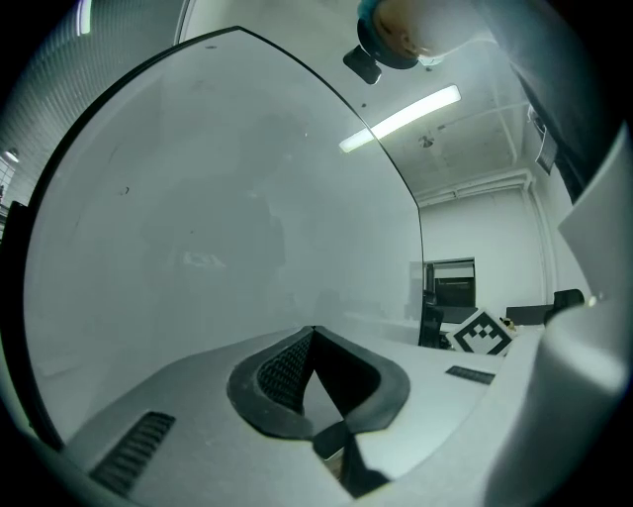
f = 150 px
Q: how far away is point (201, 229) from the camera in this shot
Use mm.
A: 107mm from the camera.
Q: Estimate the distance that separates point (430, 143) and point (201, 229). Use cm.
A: approx 331.4cm
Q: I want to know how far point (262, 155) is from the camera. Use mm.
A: The depth is 154mm.
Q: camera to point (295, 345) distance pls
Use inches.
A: Estimated at 3.3in.
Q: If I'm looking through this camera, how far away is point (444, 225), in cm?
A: Somewhere near 280.5cm.
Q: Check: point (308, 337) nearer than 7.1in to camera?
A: Yep
